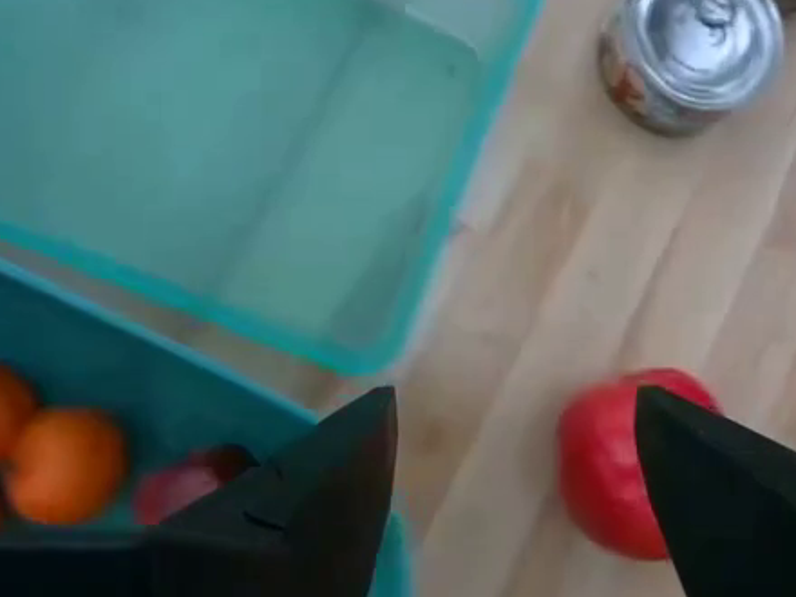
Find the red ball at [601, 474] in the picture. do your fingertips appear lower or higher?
The fingertips are higher in the picture.
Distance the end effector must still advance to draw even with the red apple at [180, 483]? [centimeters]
Around 7.9 centimeters to go.
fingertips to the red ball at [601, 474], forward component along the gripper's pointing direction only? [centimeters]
9.2 centimeters from the fingertips.
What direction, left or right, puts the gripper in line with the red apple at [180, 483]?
I'm going with left.
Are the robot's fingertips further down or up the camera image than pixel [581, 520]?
In the camera image, the robot's fingertips appear further up.
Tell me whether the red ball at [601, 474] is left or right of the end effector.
I'd say right.
